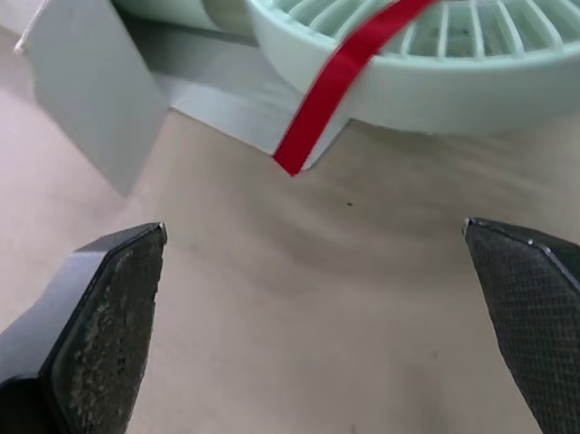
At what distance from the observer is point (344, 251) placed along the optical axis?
0.515 ft

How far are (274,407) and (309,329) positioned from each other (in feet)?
0.085

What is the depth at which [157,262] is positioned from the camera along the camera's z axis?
0.098 meters

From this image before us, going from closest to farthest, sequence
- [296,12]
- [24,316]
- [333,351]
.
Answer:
[24,316] < [296,12] < [333,351]

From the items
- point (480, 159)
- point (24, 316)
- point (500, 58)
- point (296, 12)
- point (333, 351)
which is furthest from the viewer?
point (480, 159)

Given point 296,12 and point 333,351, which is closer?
point 296,12

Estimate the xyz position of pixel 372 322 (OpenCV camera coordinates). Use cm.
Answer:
(2.6, 3.4, 14.1)

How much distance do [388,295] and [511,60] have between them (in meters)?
0.081

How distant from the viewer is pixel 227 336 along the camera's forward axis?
14.9 centimetres

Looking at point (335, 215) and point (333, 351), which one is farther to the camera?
point (335, 215)

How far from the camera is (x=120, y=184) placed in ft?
0.641

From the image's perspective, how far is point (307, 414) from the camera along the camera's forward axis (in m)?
0.131

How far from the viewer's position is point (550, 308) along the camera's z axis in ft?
0.228

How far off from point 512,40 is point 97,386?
104 mm

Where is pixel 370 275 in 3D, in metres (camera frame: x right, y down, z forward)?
(0.027, 0.020, 0.150)

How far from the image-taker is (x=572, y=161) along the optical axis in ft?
0.513

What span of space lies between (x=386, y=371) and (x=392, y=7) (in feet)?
0.330

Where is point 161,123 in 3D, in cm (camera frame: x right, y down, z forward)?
(-6.3, -4.6, 21.6)

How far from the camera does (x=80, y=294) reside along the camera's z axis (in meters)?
0.066

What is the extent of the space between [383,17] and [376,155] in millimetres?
77

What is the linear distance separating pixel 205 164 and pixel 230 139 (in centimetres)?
1.6

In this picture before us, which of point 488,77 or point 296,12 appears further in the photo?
point 296,12

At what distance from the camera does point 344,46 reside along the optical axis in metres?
0.103
